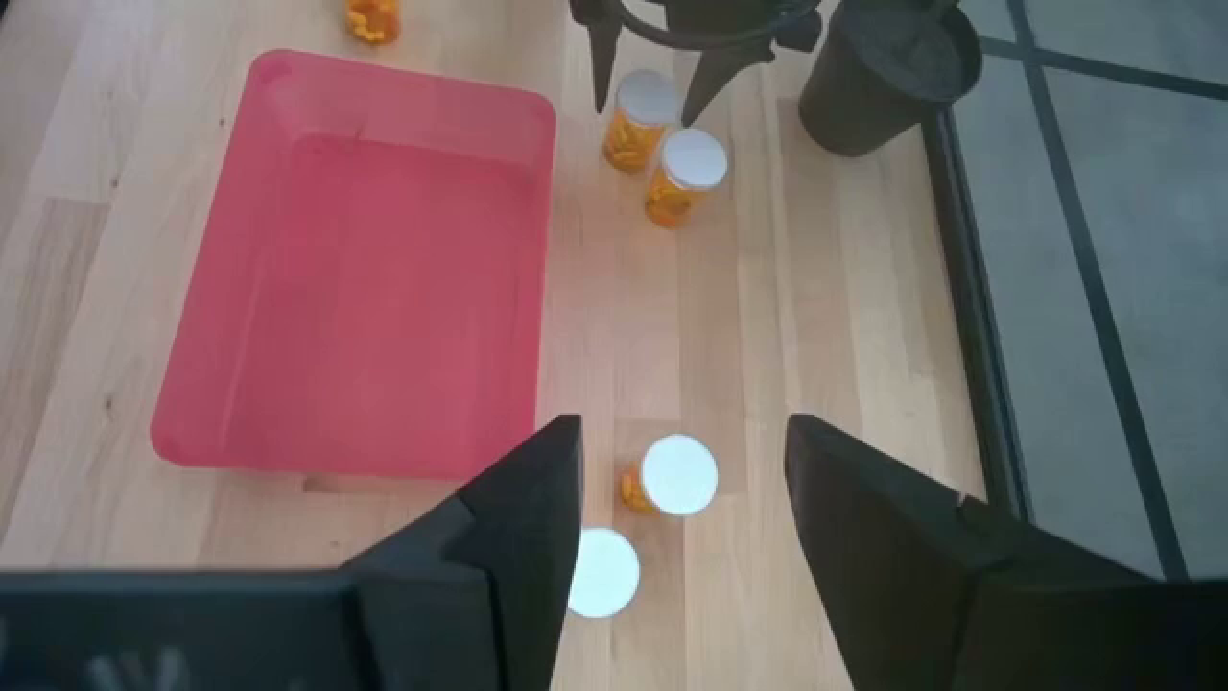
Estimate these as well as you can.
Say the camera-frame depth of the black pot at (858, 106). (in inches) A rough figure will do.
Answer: 19
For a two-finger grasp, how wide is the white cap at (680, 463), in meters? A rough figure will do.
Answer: 0.04
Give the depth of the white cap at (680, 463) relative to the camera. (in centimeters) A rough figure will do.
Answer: 36
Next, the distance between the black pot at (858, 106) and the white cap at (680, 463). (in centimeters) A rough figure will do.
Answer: 32
